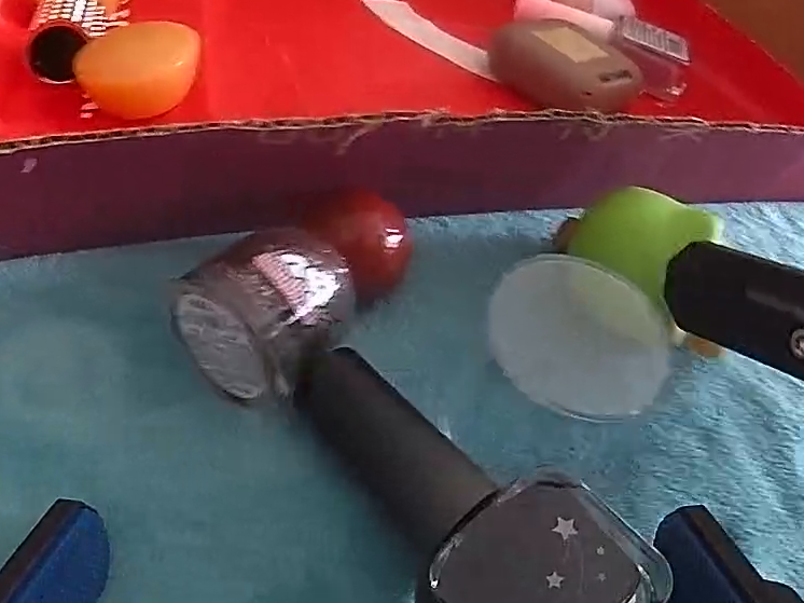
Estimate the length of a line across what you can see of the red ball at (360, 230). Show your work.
Actual size ≈ 2.4 cm
Endpoints: (331, 195), (401, 281)
Apparent size = √((401 − 331)² + (281 − 195)²) = 111 px
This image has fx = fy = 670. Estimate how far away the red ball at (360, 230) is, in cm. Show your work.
Distance from the camera = focal length × actual size ÷ apparent size = 670 × 2.4 ÷ 111 = 14.5 cm
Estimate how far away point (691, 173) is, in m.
0.18
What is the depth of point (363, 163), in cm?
14.3
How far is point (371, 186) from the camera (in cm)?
15.2
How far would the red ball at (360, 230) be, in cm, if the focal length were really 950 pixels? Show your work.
Distance from the camera = focal length × actual size ÷ apparent size = 950 × 2.4 ÷ 111 = 20.5 cm
